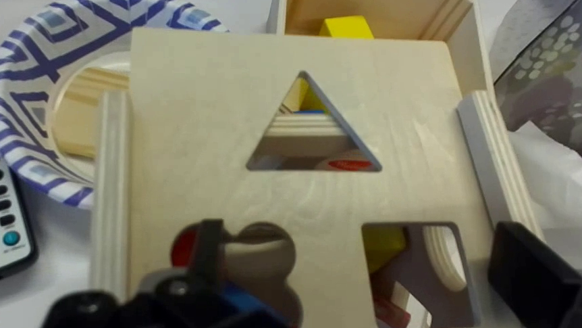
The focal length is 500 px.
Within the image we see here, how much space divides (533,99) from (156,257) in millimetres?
270

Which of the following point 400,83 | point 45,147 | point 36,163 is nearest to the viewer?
point 400,83

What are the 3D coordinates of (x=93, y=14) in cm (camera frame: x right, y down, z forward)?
(-11.1, -8.3, 27.5)

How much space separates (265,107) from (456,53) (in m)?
0.211

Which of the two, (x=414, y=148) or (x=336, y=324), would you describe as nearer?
(x=336, y=324)

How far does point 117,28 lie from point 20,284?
0.151 meters

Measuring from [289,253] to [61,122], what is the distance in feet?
0.618

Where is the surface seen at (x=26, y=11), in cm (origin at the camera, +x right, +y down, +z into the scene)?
(-17.6, -10.2, 32.5)

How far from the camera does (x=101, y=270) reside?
0.441 ft

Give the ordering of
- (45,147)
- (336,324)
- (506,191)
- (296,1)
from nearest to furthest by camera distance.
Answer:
(336,324) → (506,191) → (45,147) → (296,1)

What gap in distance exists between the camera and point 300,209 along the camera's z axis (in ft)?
0.531

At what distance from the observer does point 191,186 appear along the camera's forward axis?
15.8 cm

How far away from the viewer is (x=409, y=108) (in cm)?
19.1

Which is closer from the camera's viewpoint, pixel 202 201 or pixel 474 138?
pixel 202 201

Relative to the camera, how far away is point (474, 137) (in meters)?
0.184

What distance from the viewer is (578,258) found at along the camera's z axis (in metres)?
0.316

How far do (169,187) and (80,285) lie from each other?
0.131 meters

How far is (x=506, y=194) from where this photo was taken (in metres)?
0.169

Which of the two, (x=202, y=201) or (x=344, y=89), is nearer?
(x=202, y=201)

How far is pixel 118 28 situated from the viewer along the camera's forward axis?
286 millimetres

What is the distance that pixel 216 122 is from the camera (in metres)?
0.172

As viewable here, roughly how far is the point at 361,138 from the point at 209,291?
0.090 meters

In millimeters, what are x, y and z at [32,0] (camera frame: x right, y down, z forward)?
(-175, -110, 330)
